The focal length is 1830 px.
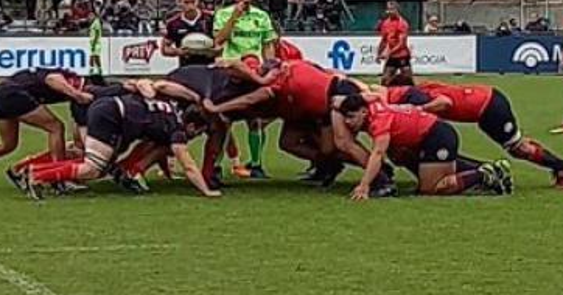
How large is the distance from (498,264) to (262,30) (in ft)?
20.3

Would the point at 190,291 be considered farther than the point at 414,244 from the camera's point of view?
No

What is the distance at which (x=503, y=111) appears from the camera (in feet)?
48.7

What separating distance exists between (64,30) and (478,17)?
68.8 ft

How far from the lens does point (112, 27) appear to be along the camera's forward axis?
41.4 meters

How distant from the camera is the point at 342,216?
13323mm

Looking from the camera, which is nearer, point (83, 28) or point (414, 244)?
point (414, 244)

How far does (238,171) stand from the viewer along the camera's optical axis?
16.4 metres

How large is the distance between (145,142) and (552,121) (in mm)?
11012

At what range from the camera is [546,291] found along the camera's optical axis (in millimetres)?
9980

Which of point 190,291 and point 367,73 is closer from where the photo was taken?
point 190,291

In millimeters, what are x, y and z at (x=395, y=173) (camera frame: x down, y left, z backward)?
(224, -998, -16019)

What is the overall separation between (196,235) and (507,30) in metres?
30.8

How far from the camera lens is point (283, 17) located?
43887 mm

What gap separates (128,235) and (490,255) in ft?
8.18

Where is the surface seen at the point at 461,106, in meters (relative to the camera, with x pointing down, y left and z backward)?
(-0.33, -1.45, -14.77)

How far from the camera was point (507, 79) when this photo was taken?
3687 cm

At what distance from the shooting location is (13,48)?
3883 cm

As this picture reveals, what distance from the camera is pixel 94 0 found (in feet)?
136

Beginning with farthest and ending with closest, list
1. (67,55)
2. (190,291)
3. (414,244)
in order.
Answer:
(67,55)
(414,244)
(190,291)

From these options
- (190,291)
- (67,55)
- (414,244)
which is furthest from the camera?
(67,55)

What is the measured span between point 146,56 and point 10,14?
592 centimetres

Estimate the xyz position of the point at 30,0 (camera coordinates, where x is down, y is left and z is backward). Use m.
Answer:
(-3.37, 5.75, -41.96)
